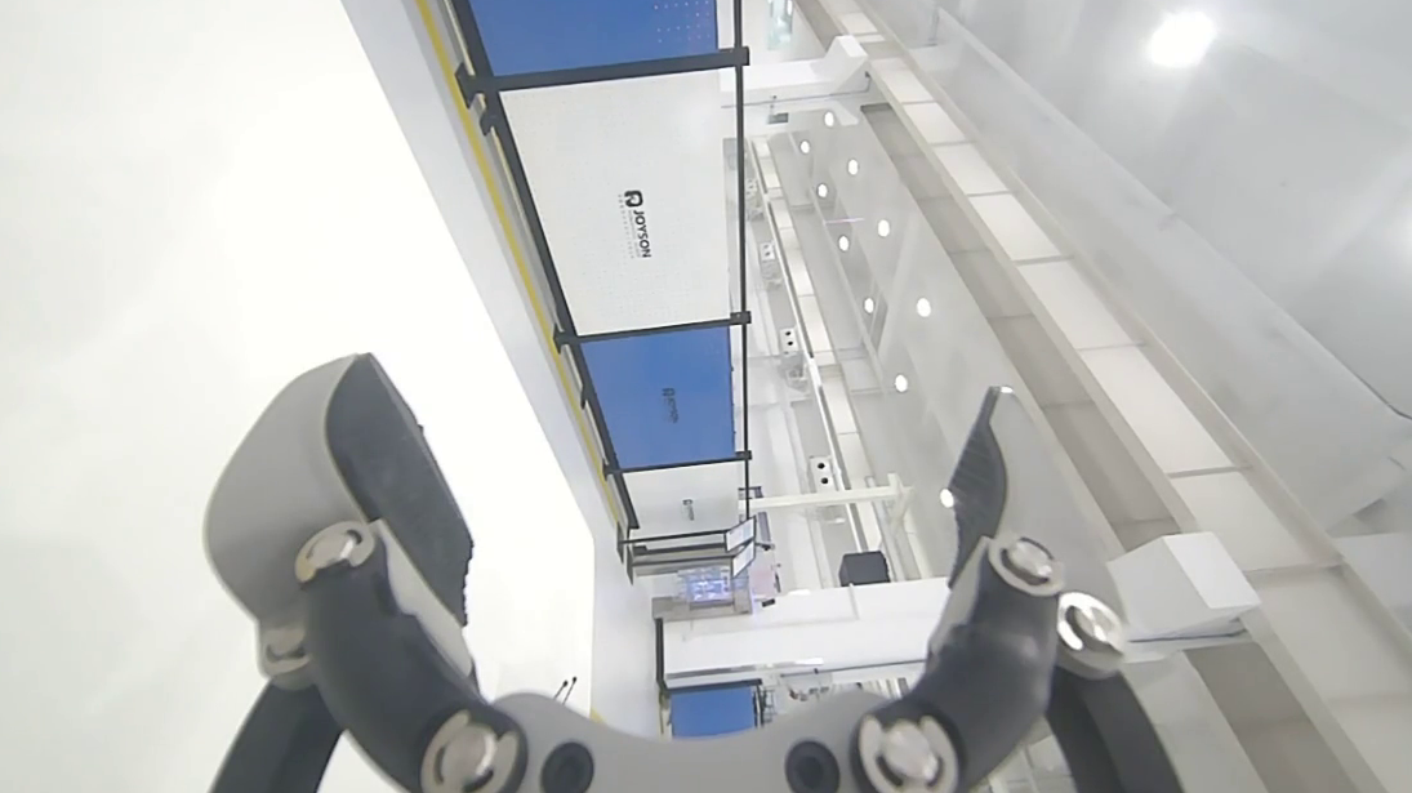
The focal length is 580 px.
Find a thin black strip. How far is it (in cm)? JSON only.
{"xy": [720, 58], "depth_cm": 206.2}
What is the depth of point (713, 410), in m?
3.317
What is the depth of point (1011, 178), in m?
3.995
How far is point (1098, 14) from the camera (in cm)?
317.0
